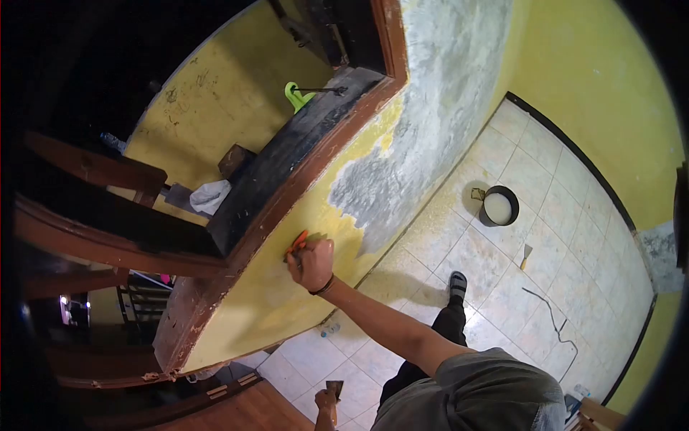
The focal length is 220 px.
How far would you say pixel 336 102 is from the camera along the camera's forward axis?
306 millimetres

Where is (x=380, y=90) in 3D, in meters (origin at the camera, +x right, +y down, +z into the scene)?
(0.043, -0.200, 0.309)

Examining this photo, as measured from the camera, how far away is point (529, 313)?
0.987m

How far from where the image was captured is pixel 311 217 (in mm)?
399

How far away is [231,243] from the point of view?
29.4 centimetres

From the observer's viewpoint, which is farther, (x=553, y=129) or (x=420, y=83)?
(x=553, y=129)

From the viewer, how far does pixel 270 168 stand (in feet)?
1.002

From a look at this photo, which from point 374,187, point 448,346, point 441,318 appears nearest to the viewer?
point 448,346

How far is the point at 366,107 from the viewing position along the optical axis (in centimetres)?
31.1

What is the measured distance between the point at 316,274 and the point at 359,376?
3.944ft

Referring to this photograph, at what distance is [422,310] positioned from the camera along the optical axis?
48.11 inches

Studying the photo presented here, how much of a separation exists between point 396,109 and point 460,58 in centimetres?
27.8

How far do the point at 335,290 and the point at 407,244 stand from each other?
0.973 metres

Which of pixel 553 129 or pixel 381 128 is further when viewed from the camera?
pixel 553 129

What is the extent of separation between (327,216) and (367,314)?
209 millimetres

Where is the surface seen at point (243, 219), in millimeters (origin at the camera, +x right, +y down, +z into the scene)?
(-163, 4, 298)

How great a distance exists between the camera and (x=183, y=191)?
1.339m

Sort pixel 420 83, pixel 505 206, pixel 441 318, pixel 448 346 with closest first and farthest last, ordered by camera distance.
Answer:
pixel 448 346 < pixel 420 83 < pixel 441 318 < pixel 505 206

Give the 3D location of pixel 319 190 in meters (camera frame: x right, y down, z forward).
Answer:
(-0.056, -0.044, 0.360)

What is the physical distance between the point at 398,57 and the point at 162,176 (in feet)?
5.633

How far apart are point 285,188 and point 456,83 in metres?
0.537

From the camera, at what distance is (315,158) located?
30.8 centimetres
